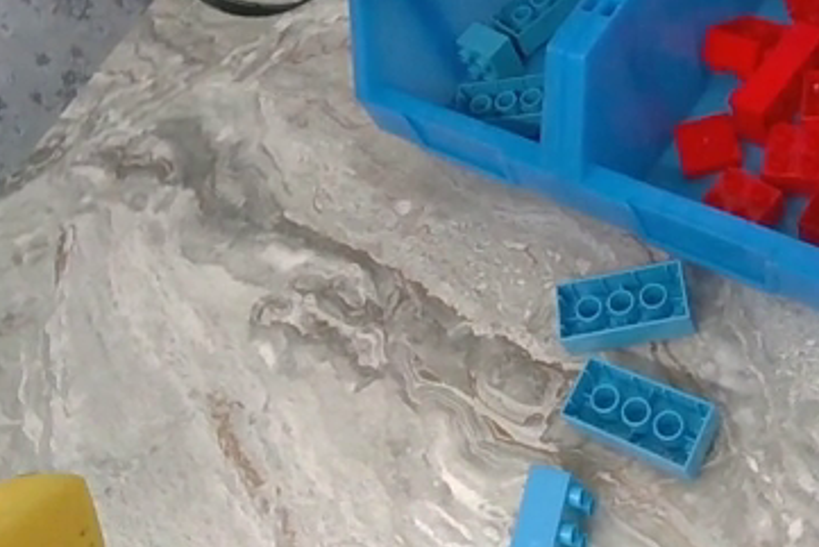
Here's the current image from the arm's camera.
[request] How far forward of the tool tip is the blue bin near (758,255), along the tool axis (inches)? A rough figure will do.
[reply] Still 10 inches.
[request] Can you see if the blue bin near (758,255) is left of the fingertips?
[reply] No
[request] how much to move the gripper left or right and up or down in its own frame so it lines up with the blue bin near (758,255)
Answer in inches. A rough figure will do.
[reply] You'd move 4 inches right and 5 inches down.
